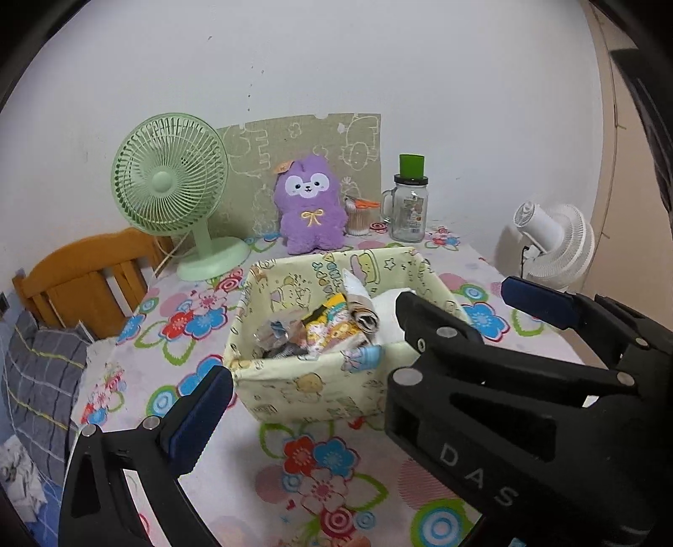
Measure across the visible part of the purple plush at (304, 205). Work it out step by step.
Physical span ≈ 12.6 cm
Opposite edges: (279, 210), (339, 199)
Span in the image = √((339 − 279)² + (210 − 199)²) = 61 px
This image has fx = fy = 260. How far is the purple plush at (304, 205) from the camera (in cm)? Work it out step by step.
Distance = focal length × physical span / span in the image = 260 × 12.6 / 61 = 53.7 cm
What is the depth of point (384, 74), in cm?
43.8
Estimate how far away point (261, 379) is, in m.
0.166
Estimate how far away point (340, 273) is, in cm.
30.4
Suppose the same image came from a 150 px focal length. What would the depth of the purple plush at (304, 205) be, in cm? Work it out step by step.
Distance = focal length × physical span / span in the image = 150 × 12.6 / 61 = 31.0 cm
